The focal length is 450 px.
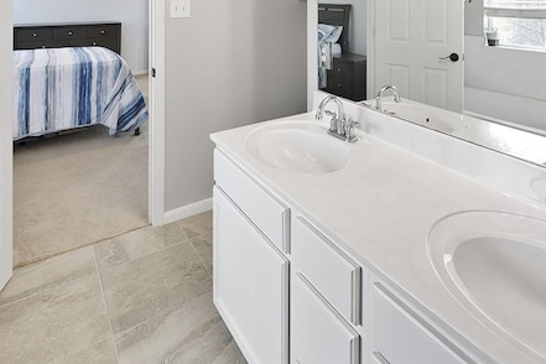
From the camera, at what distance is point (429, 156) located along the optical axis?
1439 mm

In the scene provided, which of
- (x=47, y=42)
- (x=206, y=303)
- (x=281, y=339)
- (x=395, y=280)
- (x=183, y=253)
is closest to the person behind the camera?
(x=395, y=280)

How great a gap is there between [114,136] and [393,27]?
3657 millimetres

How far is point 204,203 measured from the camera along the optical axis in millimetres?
3001

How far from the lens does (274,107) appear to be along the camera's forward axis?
10.1 ft

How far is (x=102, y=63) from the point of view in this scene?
14.5 ft

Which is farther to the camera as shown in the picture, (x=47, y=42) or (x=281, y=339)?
(x=47, y=42)

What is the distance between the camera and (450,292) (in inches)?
30.4

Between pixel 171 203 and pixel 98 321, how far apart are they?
97cm

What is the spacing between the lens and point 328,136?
1.75 m

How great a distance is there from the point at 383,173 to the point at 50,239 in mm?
2105

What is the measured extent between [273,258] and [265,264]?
0.06 m

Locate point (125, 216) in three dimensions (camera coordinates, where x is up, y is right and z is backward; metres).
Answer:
(-0.21, -0.93, -2.96)

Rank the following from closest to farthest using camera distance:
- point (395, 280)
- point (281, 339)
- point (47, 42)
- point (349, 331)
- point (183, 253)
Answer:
point (395, 280), point (349, 331), point (281, 339), point (183, 253), point (47, 42)

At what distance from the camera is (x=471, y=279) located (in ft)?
2.96

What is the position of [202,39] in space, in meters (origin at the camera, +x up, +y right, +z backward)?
(0.86, -0.42, -2.70)

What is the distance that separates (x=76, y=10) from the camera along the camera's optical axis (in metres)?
7.71

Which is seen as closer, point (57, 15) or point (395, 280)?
point (395, 280)

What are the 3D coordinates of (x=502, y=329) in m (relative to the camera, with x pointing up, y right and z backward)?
(-0.23, 0.35, -0.68)

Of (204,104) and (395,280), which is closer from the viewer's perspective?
(395,280)

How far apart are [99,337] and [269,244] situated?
38.6 inches

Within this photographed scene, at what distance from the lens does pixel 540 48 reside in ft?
3.48

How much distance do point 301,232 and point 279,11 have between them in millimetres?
2165
